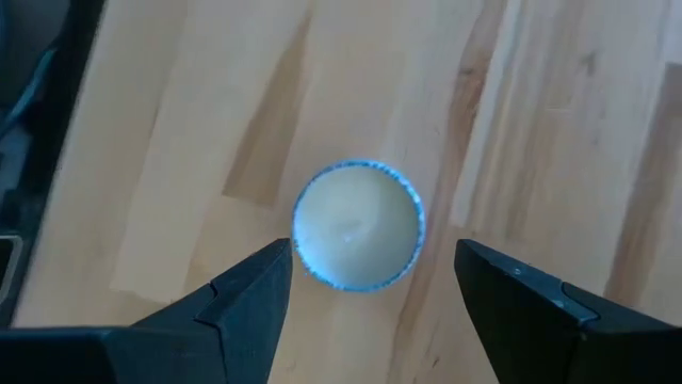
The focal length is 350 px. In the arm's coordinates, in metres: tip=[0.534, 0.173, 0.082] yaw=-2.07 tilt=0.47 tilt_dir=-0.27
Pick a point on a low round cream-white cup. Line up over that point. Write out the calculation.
Low round cream-white cup: pixel (358, 226)
Spot straight below the gripper: (383, 244)
Error right in the picture ≈ -0.012 m
Error up in the picture ≈ 0.007 m
Picture right, in the arm's axes = (cos(yaw), sin(yaw)) = (cos(-2.07), sin(-2.07)) = (-0.479, -0.878)
Picture up, in the arm's axes = (-sin(yaw), cos(yaw)) = (0.878, -0.479)
Move = error right * picture right + error up * picture up = -0.012 * (-0.479, -0.878) + 0.007 * (0.878, -0.479) = (0.012, 0.007) m
New position = tip + move = (0.534, 0.173) + (0.012, 0.007) = (0.546, 0.180) m
Length of the move = sqrt(0.012^2 + 0.007^2) = 0.014 m
Lined up before moving (within 0.02 m)? 0.014 < 0.02, so yes
